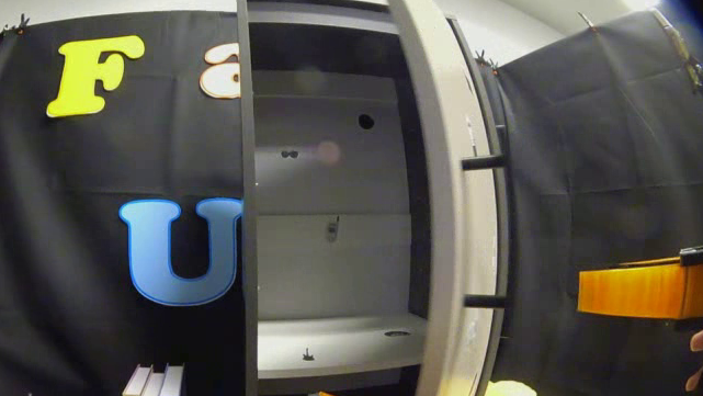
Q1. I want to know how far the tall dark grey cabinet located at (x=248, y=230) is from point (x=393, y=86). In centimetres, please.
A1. My estimate is 62.1 centimetres.

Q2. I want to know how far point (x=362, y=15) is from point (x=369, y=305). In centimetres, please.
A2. My estimate is 64.6 centimetres.

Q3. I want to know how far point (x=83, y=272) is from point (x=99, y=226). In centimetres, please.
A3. My estimate is 14.4 centimetres.

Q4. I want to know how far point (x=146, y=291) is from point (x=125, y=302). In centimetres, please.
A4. My estimate is 6.6 centimetres.

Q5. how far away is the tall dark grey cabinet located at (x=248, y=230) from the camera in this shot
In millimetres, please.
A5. It's roughly 391 millimetres from the lens.

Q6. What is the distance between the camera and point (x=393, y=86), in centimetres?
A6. Somewhere near 84.1 centimetres.

